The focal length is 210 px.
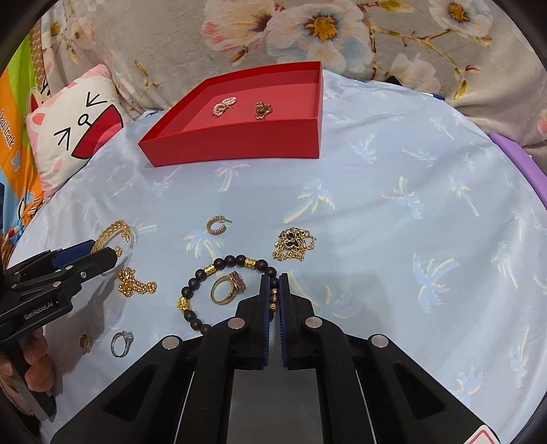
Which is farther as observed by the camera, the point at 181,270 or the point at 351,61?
the point at 351,61

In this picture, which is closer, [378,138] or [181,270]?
[181,270]

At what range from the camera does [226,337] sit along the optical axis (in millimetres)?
69

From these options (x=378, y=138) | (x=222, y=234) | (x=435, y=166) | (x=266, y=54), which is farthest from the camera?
(x=266, y=54)

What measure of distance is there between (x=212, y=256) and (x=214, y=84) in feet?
1.303

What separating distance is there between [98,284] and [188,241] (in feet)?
0.357

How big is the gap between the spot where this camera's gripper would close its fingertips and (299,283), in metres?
0.015

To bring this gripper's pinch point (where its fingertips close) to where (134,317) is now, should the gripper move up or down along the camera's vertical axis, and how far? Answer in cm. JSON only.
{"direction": "down", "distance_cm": 3.0}

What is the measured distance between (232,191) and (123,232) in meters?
0.122

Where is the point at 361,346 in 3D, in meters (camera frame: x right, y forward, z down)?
(0.034, 0.069, 0.046)

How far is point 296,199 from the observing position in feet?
0.595

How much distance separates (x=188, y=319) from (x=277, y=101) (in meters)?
0.335

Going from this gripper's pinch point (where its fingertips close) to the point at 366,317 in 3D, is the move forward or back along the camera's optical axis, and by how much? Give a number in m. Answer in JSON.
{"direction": "back", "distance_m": 0.019}

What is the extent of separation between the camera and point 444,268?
0.117m

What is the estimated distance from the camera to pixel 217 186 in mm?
210

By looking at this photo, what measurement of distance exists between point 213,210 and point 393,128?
253 millimetres

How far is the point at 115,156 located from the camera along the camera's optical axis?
352 mm

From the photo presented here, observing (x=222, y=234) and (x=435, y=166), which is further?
(x=435, y=166)

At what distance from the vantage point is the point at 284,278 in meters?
0.120

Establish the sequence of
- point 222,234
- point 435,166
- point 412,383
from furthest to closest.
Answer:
point 435,166 > point 222,234 > point 412,383

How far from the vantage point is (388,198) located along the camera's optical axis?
0.167 meters

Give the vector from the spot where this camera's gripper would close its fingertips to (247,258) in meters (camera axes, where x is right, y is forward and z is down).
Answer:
(-0.020, 0.017, -0.017)

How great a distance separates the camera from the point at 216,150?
8.98 inches

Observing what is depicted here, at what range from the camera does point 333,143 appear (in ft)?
0.755

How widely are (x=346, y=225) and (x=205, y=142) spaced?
0.583 ft

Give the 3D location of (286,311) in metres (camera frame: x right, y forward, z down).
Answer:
(0.005, 0.089, 0.036)

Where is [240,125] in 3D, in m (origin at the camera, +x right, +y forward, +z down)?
(-0.035, 0.194, -0.105)
